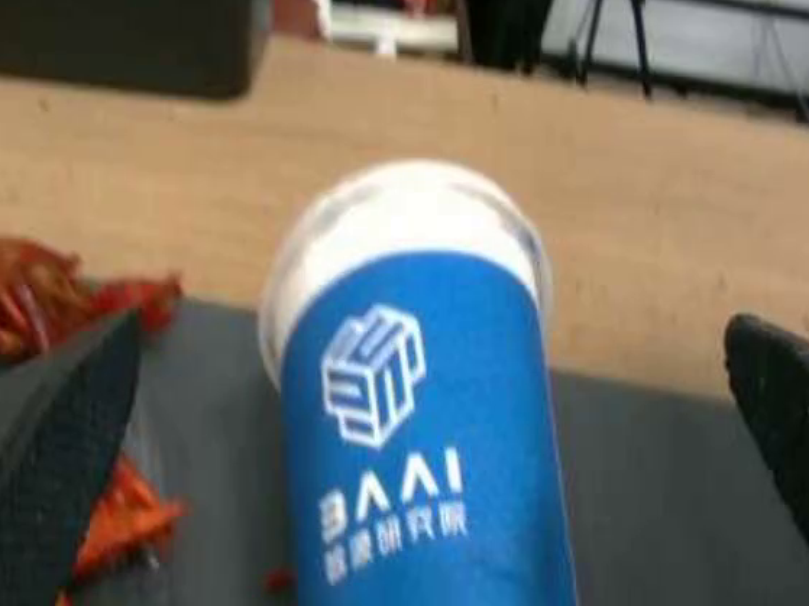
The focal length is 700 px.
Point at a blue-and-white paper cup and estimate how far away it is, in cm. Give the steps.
Location: (408, 291)
Edges: (290, 489), (558, 463)
Span in pixels = sqrt((558 - 290)^2 + (489 - 463)^2) = 269 px
Actual span ≈ 6.8 cm
Distance = focal length * actual span / span in pixels = 700 * 6.8 / 269 = 17.7 cm
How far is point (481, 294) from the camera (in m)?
0.187
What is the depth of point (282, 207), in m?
0.358
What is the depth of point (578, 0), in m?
2.270
